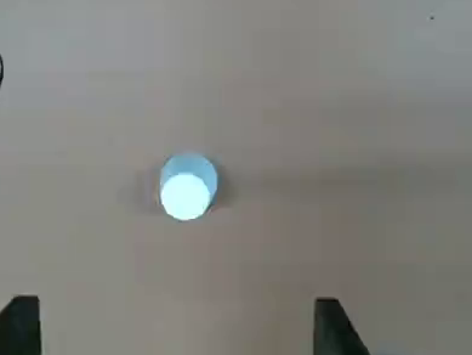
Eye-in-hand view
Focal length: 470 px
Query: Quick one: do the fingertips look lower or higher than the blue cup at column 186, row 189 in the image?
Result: lower
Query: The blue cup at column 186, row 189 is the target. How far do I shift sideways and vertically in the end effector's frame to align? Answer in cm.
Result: 2.0 cm left, then 4.1 cm down
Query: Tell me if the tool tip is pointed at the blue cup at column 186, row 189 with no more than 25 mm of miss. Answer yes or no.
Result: no
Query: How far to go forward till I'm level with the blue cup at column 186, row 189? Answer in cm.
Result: 39.0 cm
